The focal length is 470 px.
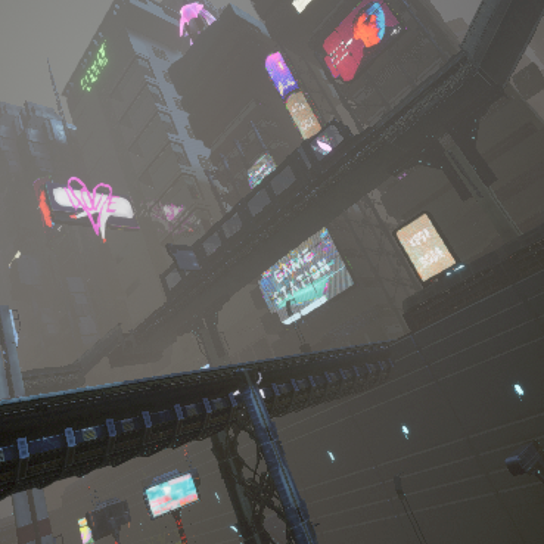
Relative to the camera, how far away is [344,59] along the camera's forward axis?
1665 inches

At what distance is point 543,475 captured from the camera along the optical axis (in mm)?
23128

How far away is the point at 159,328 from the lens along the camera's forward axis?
149 ft

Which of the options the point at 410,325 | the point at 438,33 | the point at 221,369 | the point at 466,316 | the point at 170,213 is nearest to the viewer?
the point at 221,369

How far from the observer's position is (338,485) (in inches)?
1225

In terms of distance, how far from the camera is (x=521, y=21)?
28523 mm

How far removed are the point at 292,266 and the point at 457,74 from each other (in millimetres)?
23263

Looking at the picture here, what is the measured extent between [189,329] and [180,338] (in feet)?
62.2

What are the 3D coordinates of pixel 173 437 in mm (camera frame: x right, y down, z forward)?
(-3451, 5674, 15924)

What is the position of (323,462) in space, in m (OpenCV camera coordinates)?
(3.28, 12.71, 32.08)

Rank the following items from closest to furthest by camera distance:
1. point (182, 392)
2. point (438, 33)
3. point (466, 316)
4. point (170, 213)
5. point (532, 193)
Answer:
1. point (182, 392)
2. point (466, 316)
3. point (532, 193)
4. point (438, 33)
5. point (170, 213)

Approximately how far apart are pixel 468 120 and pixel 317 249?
18.1 meters

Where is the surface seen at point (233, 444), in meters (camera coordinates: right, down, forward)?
(-1.74, 7.44, 20.27)

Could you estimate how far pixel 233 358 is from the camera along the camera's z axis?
58260 mm

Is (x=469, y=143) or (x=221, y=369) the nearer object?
(x=221, y=369)

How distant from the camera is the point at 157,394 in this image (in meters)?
15.5

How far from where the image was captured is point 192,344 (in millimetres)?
62963

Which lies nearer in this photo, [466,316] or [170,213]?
[466,316]

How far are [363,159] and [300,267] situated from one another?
16.4 meters

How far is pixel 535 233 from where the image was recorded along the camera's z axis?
25.4 m

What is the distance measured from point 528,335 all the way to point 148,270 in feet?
180

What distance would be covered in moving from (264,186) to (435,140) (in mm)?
12204

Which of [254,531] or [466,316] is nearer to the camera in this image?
[254,531]
